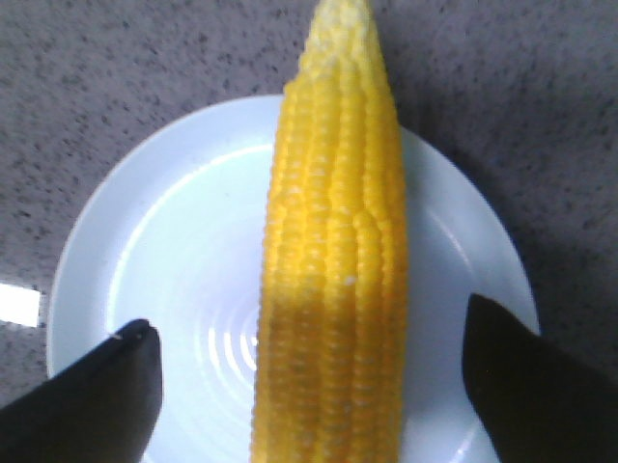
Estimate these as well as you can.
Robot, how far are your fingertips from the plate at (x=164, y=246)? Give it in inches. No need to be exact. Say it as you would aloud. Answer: four inches
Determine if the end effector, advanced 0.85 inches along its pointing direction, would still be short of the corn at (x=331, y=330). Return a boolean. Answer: false
